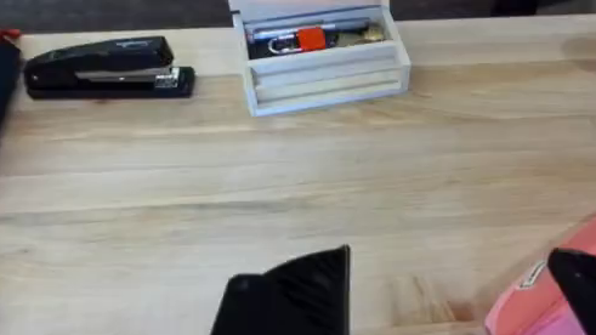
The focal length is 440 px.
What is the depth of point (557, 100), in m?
0.517
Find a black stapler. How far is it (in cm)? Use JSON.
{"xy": [107, 66], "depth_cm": 48.1}
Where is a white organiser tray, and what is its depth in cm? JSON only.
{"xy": [321, 55], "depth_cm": 49.3}
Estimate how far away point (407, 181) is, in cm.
45.9
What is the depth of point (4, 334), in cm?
37.8
